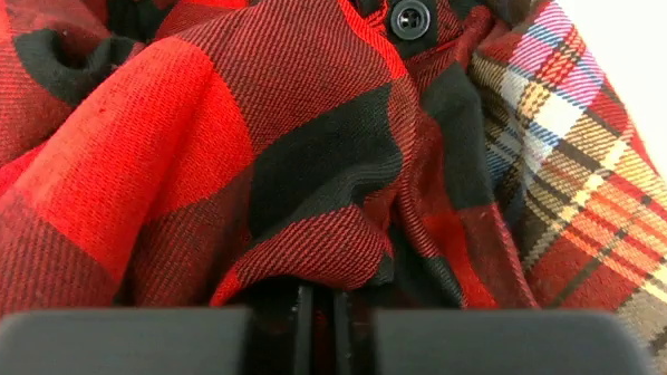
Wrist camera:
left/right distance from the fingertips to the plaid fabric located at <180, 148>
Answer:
2.9 centimeters left
